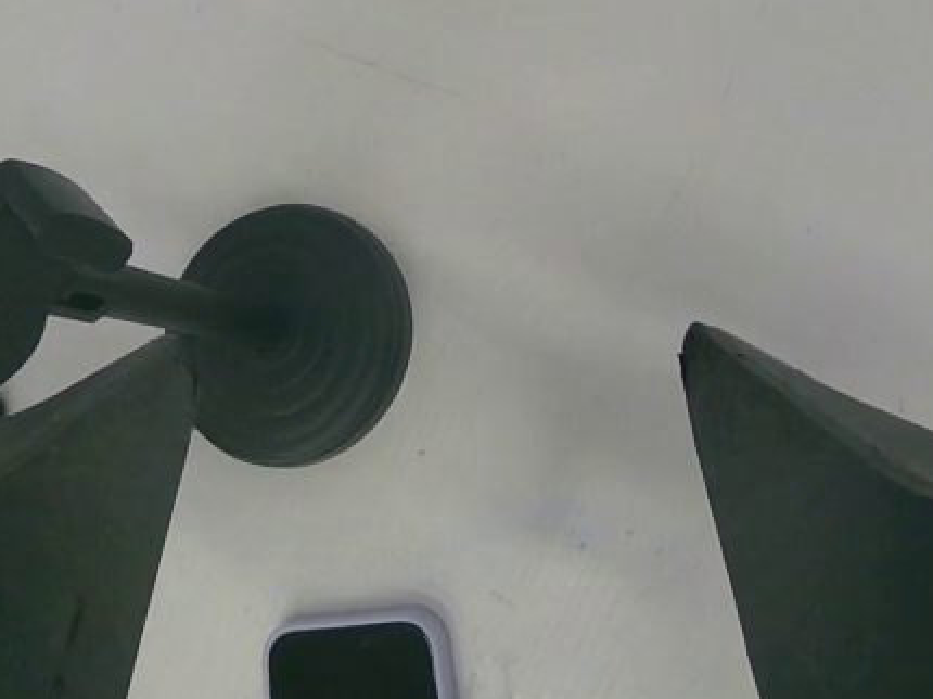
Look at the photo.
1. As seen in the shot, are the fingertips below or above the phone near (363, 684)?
Above
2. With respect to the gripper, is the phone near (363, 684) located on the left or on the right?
Left
